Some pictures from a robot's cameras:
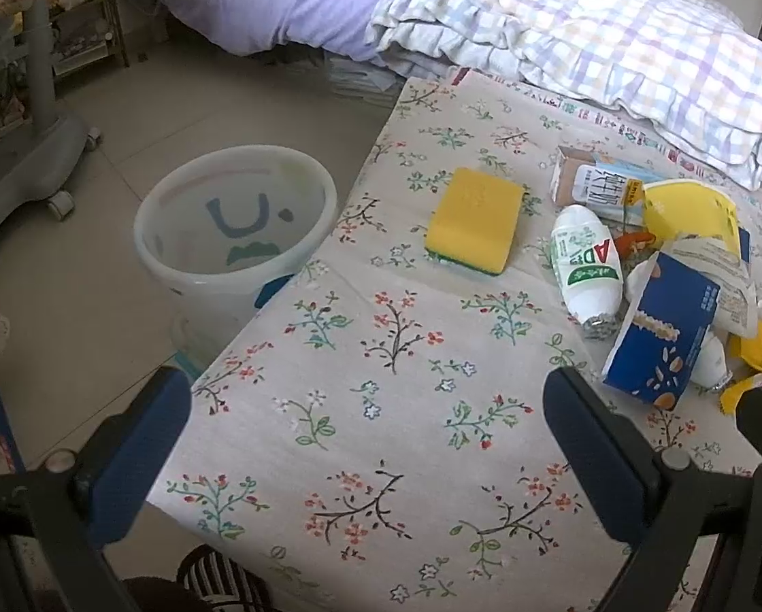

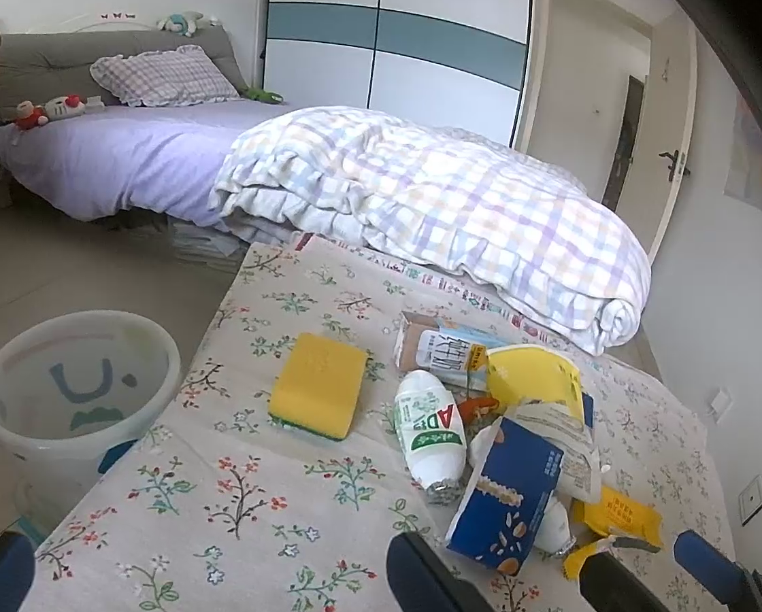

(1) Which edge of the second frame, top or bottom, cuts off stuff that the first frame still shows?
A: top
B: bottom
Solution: B
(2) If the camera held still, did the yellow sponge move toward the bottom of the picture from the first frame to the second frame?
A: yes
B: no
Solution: A
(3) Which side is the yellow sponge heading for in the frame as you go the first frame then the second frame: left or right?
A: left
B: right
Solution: A
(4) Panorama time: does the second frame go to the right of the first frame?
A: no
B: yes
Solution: B
